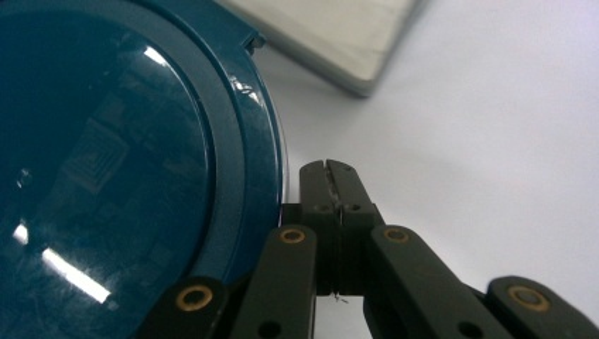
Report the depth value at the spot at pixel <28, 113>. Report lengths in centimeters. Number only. 9.4
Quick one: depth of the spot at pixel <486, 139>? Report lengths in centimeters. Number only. 15.7
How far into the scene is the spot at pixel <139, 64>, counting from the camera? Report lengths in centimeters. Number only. 9.6
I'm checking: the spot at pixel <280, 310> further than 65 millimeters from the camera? No
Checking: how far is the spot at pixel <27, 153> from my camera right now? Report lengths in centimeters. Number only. 9.3
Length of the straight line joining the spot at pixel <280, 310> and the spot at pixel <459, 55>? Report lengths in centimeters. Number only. 16.5
